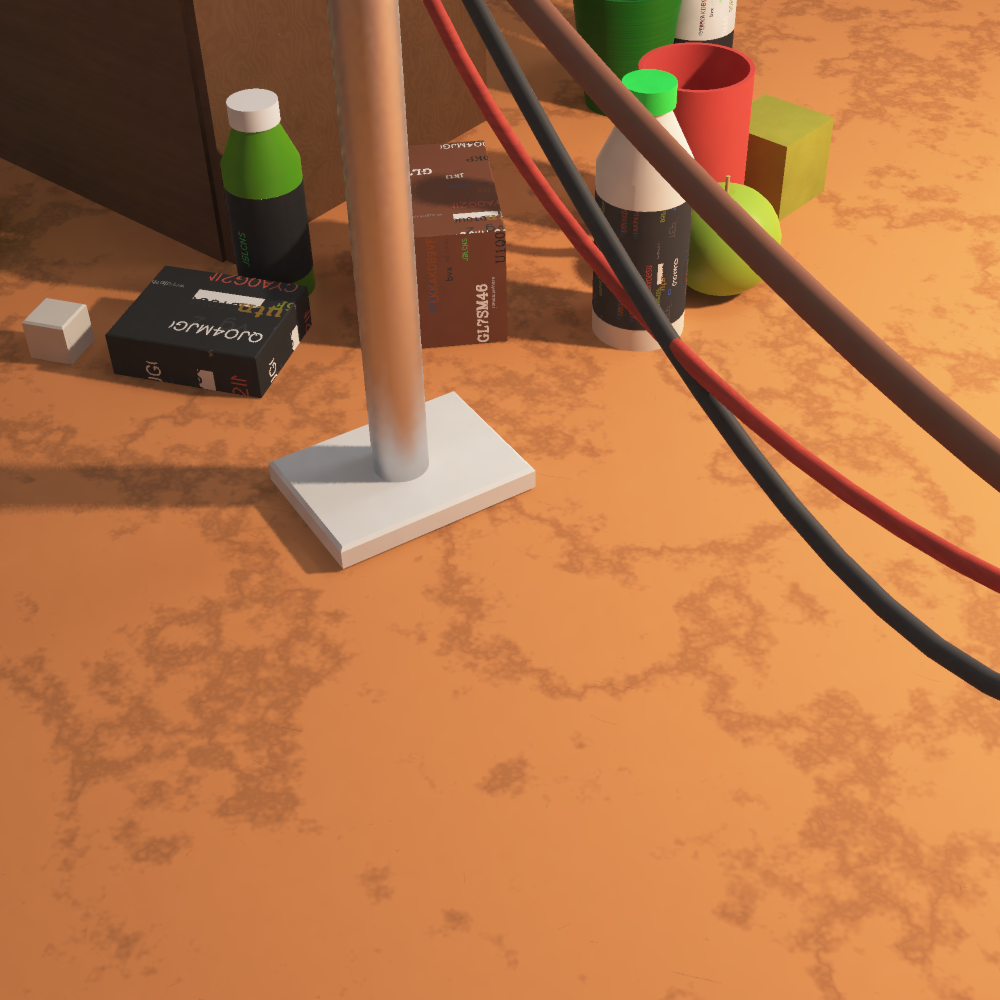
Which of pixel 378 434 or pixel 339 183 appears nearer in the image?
pixel 378 434

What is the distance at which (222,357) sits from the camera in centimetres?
82.8

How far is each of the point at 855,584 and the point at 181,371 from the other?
50.1cm

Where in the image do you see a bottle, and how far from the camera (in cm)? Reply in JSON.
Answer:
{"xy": [643, 220], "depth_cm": 81.1}

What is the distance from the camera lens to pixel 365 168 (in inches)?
25.22

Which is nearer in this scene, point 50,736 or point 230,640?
point 50,736

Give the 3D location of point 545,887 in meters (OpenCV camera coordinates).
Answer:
(0.018, 0.156, 0.587)

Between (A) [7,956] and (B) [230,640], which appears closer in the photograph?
(A) [7,956]

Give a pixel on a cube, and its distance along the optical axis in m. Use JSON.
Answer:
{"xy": [787, 153], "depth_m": 0.947}

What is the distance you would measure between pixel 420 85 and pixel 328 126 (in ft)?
0.30

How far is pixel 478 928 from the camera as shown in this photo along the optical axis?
57.4 centimetres

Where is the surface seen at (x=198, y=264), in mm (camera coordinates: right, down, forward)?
(-197, -154, 953)

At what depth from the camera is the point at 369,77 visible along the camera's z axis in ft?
2.01

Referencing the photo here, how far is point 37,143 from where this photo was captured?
3.366ft

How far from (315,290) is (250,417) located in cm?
13.4

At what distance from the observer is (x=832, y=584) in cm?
71.6

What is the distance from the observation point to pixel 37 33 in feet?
3.12

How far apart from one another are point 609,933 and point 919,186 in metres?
0.64

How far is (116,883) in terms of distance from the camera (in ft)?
1.95
